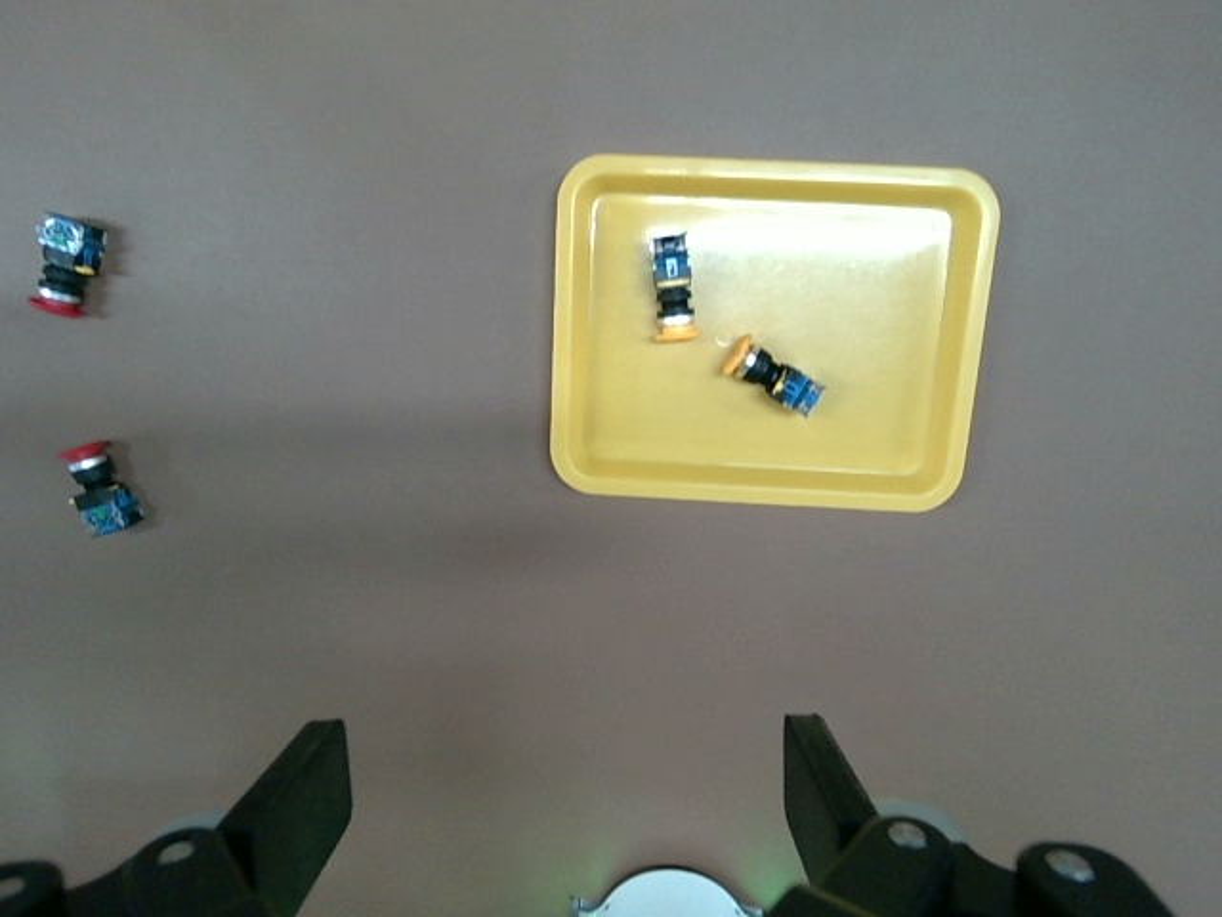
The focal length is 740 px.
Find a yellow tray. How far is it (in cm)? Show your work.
Position in the image: (854, 268)
Edge pixels: (555, 324), (980, 342)
Span in pixels = sqrt((980 - 555)^2 + (342 - 324)^2) = 425 px
Real span ≈ 33.3 cm
Distance from the camera = focal length * real span / span in pixels = 740 * 33.3 / 425 = 58.0 cm
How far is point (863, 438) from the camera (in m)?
0.616
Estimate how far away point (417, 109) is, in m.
0.581
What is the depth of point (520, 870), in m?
0.714
